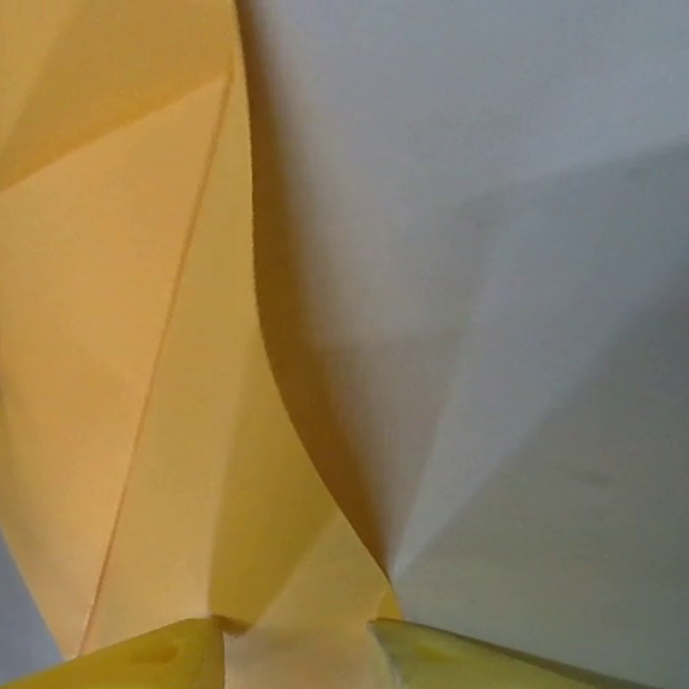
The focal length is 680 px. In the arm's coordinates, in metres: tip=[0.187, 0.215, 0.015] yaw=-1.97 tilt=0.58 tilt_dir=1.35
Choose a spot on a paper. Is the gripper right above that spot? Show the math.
Paper: pixel (158, 496)
Going straight down, the gripper lands at: (319, 625)
Offset right in the image ~ -0.029 m
Offset up in the image ~ 0.012 m
Image right, in the arm's axes = (cos(yaw), sin(yaw)) = (cos(-1.97), sin(-1.97)) = (-0.389, -0.921)
Image up, in the arm's axes = (-sin(yaw), cos(yaw)) = (0.921, -0.389)
Move = offset right * image right + offset up * image up = -0.029 * (-0.389, -0.921) + 0.012 * (0.921, -0.389) = (0.022, 0.022) m
New position = tip + move = (0.187, 0.215) + (0.022, 0.022) = (0.209, 0.237) m
Length of the move = sqrt(0.022**2 + 0.022**2) = 0.031 m
Lined up (within 0.02 m)? 0.031 >= 0.02, so no
